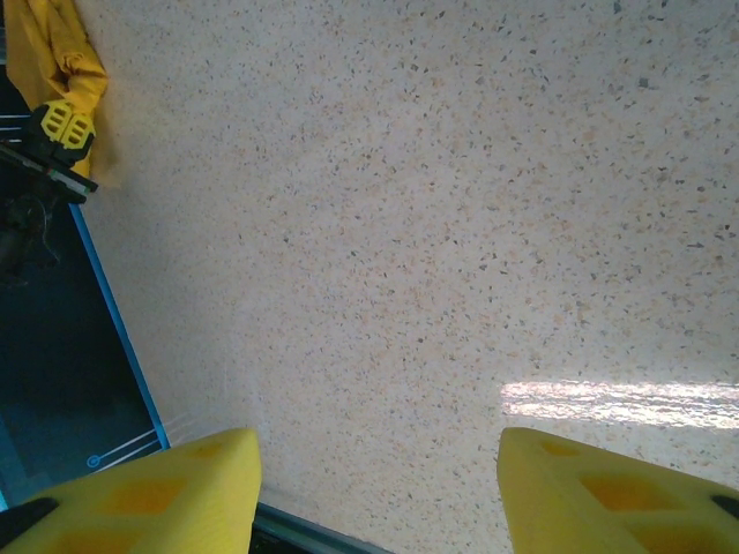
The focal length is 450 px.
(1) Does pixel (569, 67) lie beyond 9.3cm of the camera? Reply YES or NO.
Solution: YES
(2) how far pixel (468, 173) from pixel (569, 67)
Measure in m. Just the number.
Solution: 0.067
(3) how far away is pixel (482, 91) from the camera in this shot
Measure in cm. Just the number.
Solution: 21.9
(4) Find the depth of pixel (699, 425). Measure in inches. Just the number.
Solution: 7.8
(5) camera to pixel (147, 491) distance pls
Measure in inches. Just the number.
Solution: 2.8
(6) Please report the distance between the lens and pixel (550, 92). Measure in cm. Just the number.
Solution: 19.9
